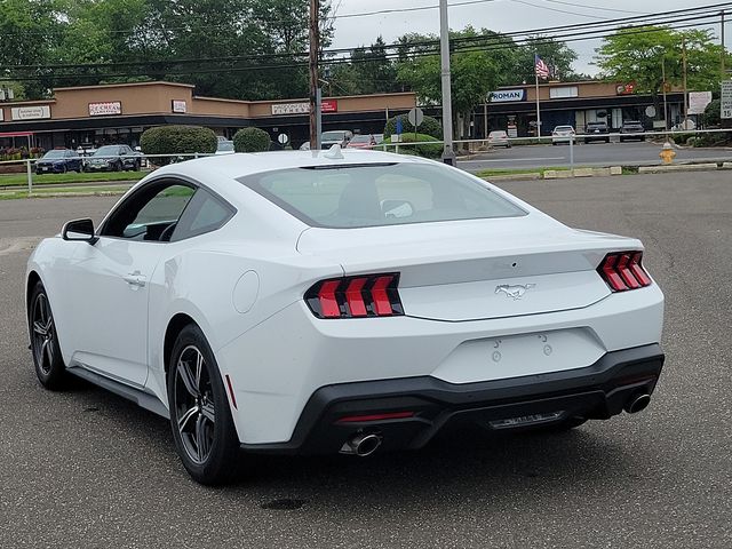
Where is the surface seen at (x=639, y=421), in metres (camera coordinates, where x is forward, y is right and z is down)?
(5.39, 1.45, 0.78)

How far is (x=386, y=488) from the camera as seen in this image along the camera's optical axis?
442cm

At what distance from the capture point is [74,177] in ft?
131

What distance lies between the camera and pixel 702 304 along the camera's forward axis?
353 inches

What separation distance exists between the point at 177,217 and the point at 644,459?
8.52ft

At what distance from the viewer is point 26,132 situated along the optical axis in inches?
2539

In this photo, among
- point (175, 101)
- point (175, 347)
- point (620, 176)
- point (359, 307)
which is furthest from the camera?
point (175, 101)

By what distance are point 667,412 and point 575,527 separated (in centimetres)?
188

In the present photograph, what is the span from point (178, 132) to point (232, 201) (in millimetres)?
41312

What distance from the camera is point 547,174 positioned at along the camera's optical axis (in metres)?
30.4

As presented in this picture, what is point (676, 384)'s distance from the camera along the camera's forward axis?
6164 mm

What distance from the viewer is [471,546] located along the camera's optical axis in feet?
12.3

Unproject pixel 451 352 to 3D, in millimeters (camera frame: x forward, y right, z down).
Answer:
(3893, 327, 300)

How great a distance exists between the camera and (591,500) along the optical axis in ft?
13.8

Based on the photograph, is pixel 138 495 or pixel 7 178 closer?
pixel 138 495

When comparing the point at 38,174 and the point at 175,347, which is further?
the point at 38,174

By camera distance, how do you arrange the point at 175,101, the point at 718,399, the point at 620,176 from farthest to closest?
the point at 175,101, the point at 620,176, the point at 718,399

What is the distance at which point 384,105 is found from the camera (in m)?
76.1

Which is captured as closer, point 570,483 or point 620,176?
point 570,483

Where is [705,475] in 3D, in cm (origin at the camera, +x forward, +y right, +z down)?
(446, 149, 88)

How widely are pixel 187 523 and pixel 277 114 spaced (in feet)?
246

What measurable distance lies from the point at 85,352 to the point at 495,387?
285cm

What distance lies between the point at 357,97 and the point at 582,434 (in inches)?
2857
